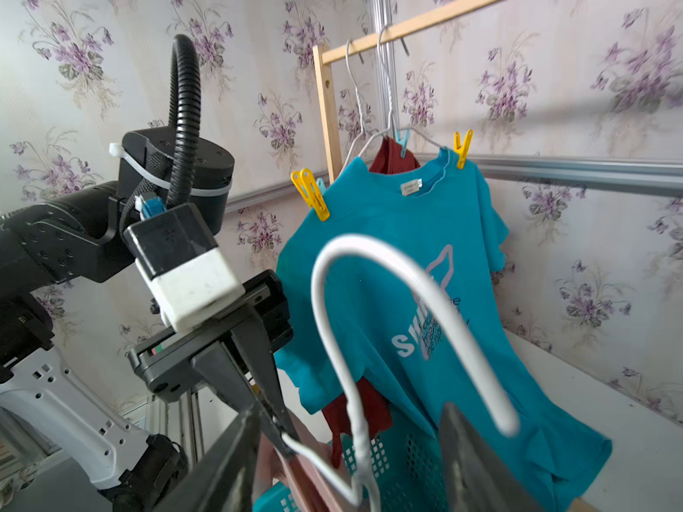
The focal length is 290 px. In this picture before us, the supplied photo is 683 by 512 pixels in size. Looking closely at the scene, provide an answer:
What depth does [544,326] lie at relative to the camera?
65.0cm

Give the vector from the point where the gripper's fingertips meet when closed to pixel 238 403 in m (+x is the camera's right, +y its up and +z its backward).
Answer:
(-0.064, -0.033, -0.079)

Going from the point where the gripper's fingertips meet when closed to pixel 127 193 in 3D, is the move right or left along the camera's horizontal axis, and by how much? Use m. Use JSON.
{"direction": "left", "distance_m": 0.166}

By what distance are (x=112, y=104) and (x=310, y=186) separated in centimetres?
52.1

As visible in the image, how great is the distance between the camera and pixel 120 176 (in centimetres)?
22.0

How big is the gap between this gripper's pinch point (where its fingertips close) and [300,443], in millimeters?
99

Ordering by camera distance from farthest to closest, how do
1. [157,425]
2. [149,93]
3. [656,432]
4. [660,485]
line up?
[157,425] → [149,93] → [656,432] → [660,485]

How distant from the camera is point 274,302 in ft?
0.742

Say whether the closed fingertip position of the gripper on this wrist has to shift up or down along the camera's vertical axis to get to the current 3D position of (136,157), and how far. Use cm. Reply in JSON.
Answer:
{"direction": "up", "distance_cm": 11.6}

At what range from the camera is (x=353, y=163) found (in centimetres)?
33.4

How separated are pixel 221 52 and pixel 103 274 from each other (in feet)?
1.864

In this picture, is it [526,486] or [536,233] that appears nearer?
[526,486]

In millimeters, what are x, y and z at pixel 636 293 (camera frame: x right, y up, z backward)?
(515, -61, -490)

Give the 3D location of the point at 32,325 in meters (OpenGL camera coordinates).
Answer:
(-0.376, -0.079, -0.357)

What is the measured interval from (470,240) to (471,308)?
11.2 cm

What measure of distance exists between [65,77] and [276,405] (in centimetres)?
67.6

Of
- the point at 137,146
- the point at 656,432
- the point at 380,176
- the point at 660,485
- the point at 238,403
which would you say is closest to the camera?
the point at 238,403

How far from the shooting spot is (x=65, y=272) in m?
0.240

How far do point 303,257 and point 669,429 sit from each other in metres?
0.654

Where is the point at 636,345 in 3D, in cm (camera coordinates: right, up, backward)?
(53.6, -15.2, -51.1)

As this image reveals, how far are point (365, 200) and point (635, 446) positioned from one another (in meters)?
0.568

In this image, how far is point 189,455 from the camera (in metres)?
0.577

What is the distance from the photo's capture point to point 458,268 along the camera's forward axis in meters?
0.482

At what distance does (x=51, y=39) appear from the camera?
494mm

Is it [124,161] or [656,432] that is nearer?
[124,161]

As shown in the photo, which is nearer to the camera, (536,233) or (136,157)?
(136,157)

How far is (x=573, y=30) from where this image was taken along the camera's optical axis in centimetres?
45.6
